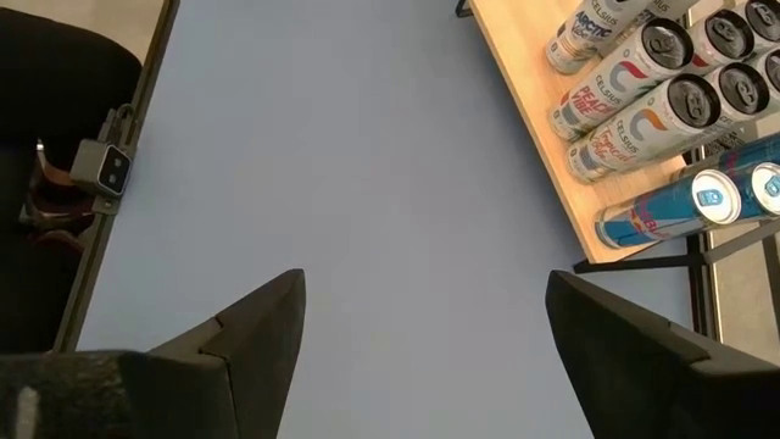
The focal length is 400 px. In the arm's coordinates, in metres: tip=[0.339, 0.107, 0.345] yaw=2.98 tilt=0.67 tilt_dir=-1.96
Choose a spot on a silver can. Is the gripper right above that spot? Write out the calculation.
Silver can: at (722, 34)
Spot straight below the gripper: (351, 325)
Error right in the image ≈ 0.326 m
Error up in the image ≈ 0.263 m
Image right, in the arm's axes = (cos(yaw), sin(yaw)) = (cos(2.98), sin(2.98)) = (-0.987, 0.161)
Image up, in the arm's axes = (-sin(yaw), cos(yaw)) = (-0.161, -0.987)
Move = error right × image right + error up × image up = 0.326 × (-0.987, 0.161) + 0.263 × (-0.161, -0.987) = (-0.364, -0.207) m
Goal = tip + move = (0.339, 0.107) + (-0.364, -0.207) = (-0.025, -0.100) m
Length of the move = √((-0.364)² + (-0.207)²) = 0.419 m
Lined up (within 0.02 m)? 0.419 ≥ 0.02, so no
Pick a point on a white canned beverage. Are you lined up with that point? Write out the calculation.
White canned beverage: at (651, 56)
Spot straight below the gripper: (351, 325)
Error right in the image ≈ 0.247 m
Error up in the image ≈ 0.230 m
Image right, in the arm's axes = (cos(yaw), sin(yaw)) = (cos(2.98), sin(2.98)) = (-0.987, 0.161)
Image up, in the arm's axes = (-sin(yaw), cos(yaw)) = (-0.161, -0.987)
Move = error right × image right + error up × image up = 0.247 × (-0.987, 0.161) + 0.230 × (-0.161, -0.987) = (-0.281, -0.187) m
Goal = tip + move = (0.339, 0.107) + (-0.281, -0.187) = (0.058, -0.080) m
Length of the move = √((-0.281)² + (-0.187)²) = 0.338 m
Lined up (within 0.02 m)? 0.338 ≥ 0.02, so no
